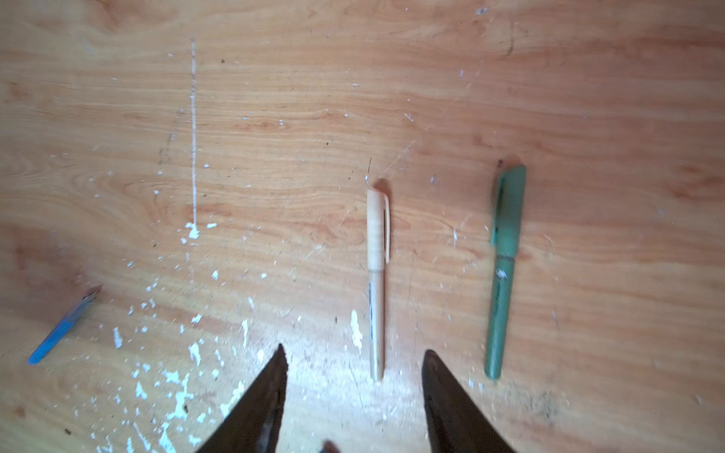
To bring the blue pen at pixel (71, 316) and the gripper together by moving only the blue pen at pixel (71, 316), which way should it go in the camera view: right or left? Answer: right
A box must be placed so both the olive green pen at pixel (512, 180) and the blue pen at pixel (71, 316) are to its right in the image. Which one should it sit just beside, the blue pen at pixel (71, 316) or the olive green pen at pixel (512, 180)? Answer: the blue pen
To back off from the olive green pen at pixel (512, 180), should the gripper head left or right in the camera's view? Answer: left
If a horizontal line sweeps up the photo from its bottom edge, which would it touch first, the blue pen at pixel (71, 316) or the beige pen at pixel (378, 203)? Answer: the blue pen
Suppose the olive green pen at pixel (512, 180) and the blue pen at pixel (71, 316) were aligned directly in front of the lens, one behind the other. Which would be hidden, the blue pen at pixel (71, 316) or the olive green pen at pixel (512, 180)? Answer: the blue pen
